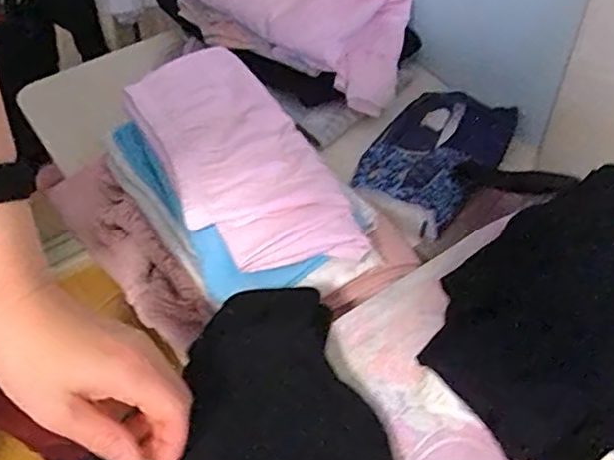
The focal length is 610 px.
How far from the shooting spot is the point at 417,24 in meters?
0.771

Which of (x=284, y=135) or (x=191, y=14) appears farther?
(x=191, y=14)

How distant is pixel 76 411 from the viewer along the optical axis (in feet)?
1.130

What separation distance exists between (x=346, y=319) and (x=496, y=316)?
117mm

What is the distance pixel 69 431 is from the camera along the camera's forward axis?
34.5 centimetres

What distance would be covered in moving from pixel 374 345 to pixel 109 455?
0.613 ft

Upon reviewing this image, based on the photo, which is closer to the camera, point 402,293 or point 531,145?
point 402,293

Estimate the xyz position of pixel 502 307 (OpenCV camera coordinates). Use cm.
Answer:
(13.7, 5.5, 41.6)

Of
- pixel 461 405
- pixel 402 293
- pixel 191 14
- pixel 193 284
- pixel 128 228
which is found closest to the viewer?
pixel 461 405

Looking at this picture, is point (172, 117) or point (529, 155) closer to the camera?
point (172, 117)

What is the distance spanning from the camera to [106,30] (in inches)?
37.15

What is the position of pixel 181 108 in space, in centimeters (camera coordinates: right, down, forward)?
(-12.0, -11.8, 60.0)

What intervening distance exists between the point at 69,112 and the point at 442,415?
0.749m

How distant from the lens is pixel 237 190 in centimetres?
54.9

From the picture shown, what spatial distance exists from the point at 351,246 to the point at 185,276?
0.491 feet

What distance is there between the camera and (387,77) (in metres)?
0.713

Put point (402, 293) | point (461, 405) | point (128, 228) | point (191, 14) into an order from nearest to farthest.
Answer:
1. point (461, 405)
2. point (402, 293)
3. point (128, 228)
4. point (191, 14)

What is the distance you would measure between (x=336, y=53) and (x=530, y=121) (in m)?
0.235

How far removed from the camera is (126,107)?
601 millimetres

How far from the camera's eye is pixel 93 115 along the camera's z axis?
926 mm

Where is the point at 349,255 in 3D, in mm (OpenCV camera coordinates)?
(38, 23, 531)

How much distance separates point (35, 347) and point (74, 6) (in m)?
0.846

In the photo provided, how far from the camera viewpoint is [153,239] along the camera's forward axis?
58.0 centimetres
